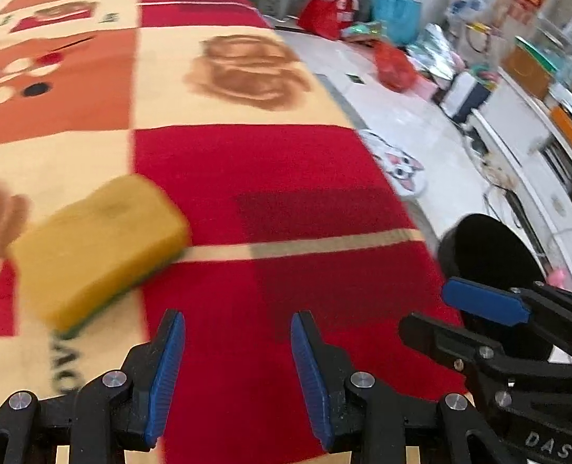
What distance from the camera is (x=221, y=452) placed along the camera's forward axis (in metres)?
0.137

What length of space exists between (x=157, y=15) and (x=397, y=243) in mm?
488

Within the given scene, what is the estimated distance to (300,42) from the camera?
1669 millimetres

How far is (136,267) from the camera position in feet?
0.528

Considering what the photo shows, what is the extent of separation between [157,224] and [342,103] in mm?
1324

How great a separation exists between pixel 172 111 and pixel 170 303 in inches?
7.33

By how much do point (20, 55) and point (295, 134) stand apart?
1.300 ft

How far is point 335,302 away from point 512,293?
11.7cm

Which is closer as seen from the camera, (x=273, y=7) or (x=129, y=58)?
(x=129, y=58)

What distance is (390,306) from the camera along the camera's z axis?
0.220 meters

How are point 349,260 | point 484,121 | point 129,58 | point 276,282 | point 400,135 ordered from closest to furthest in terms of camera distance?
point 276,282, point 349,260, point 129,58, point 400,135, point 484,121

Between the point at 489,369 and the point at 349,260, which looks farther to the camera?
the point at 349,260

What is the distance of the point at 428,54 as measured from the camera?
1632 millimetres

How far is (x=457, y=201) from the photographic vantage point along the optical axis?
1196 mm

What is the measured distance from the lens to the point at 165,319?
0.106 m

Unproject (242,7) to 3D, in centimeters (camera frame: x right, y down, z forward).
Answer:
(-6.5, -43.0, 50.7)

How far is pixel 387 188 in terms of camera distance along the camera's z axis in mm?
293

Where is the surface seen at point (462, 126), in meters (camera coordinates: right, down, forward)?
(1.030, -0.596, 1.590)

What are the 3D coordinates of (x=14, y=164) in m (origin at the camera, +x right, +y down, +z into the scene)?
(-0.220, -0.060, 0.195)

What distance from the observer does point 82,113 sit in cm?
24.5

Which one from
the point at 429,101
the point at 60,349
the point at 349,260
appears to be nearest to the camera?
the point at 60,349

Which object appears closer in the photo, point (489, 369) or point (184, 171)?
point (489, 369)

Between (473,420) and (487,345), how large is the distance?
0.216 feet
